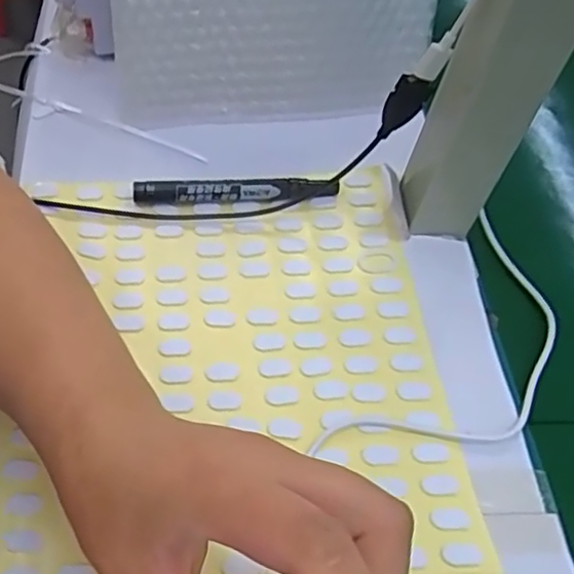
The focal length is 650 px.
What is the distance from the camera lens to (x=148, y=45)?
430mm

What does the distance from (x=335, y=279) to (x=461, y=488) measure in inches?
5.36

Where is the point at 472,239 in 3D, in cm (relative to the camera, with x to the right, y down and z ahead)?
(11.6, -2.9, 44.3)

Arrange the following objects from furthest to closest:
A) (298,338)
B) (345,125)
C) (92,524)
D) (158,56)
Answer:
1. (345,125)
2. (158,56)
3. (298,338)
4. (92,524)

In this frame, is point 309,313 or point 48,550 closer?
point 48,550

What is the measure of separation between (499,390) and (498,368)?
0.048 ft

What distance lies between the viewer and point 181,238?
40.6cm

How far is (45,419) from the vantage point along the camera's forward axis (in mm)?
229

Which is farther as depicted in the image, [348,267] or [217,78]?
[217,78]

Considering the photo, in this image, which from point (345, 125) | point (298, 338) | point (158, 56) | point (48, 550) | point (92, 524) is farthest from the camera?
point (345, 125)

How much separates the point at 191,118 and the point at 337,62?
0.107 metres

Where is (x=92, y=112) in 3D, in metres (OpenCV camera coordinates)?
(-0.140, -0.126, 0.460)

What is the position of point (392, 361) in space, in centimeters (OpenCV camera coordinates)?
(5.7, 4.2, 37.1)

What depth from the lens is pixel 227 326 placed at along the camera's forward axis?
372 millimetres

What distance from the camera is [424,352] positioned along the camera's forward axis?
0.379m

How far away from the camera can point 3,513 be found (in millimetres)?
287

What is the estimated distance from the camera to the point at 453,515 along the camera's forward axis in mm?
322

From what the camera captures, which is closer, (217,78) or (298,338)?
(298,338)

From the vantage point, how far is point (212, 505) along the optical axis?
17.7 centimetres

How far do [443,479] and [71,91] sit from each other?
365 mm

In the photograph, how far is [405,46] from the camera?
19.25 inches

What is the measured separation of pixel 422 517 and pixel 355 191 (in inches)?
8.42

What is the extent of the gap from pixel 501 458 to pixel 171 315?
190mm
